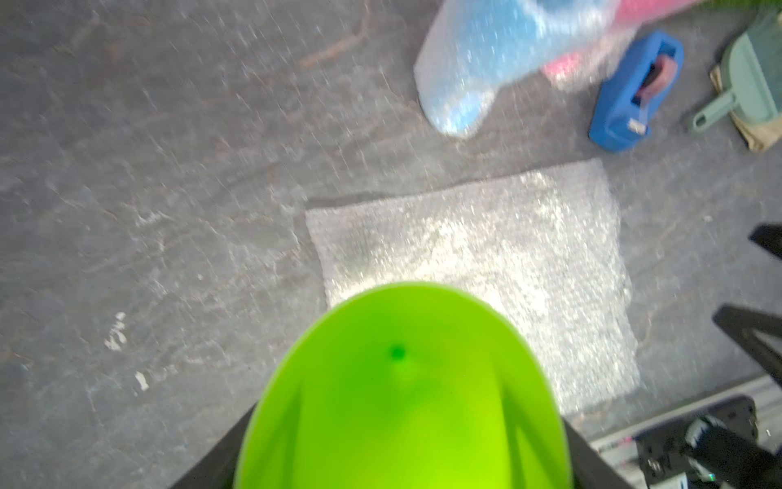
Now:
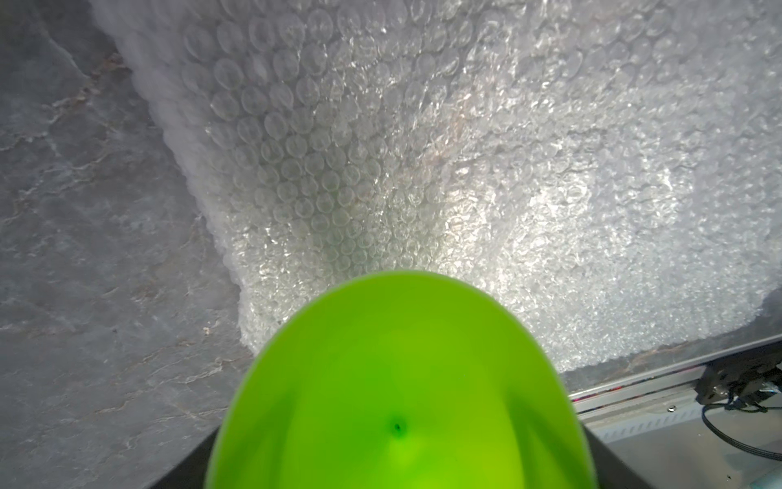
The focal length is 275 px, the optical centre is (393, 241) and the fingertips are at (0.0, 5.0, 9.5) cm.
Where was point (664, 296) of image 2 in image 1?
[570, 362]
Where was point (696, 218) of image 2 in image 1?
[559, 310]
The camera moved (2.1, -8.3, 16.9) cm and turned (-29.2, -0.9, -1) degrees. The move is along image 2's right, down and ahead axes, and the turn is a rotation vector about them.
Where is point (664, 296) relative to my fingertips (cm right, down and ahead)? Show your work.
In image 1: (570, 362)
Lens distortion: small
Without the rotation = (570, 362) rotated by (29.2, 0.9, 1) degrees = (560, 218)
Disparity in x = 560 - 664 = -104 px
Pixels from centre = 560 - 393 = 167 px
Depth = (focal length * move right - pixels from centre * move ahead) / disparity = (275 * 2.1 - 167 * 16.9) / (-104) = (577.5 - 2822.3) / (-104) = -2244.8 / (-104) = 21.6 cm
Right of the camera ~ 21.4 cm
Down from the camera ~ 4.1 cm
From the fingertips = (right, down, depth) - fingertips = (21.4, 4.1, 21.6) - (0.0, 5.0, 9.5) = (21.4, -0.9, 12.1) cm
If I closed now, would that point be between the fingertips? no
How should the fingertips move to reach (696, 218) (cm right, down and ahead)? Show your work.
In image 1: (559, 310)
Lens distortion: small
Without the rotation = (559, 310) rotated by (29.2, 0.9, 1) degrees = (565, 170)
Disparity in x = 565 - 696 = -131 px
Pixels from centre = 565 - 393 = 172 px
Depth = (focal length * move right - pixels from centre * move ahead) / disparity = (275 * 2.1 - 172 * 16.9) / (-131) = (577.5 - 2906.8) / (-131) = -2329.3 / (-131) = 17.8 cm
Right of the camera ~ 19.8 cm
Down from the camera ~ -1.4 cm
From the fingertips = (right, down, depth) - fingertips = (19.8, -1.4, 17.8) - (0.0, 5.0, 9.5) = (19.8, -6.4, 8.3) cm
If I closed now, would that point be between the fingertips? no
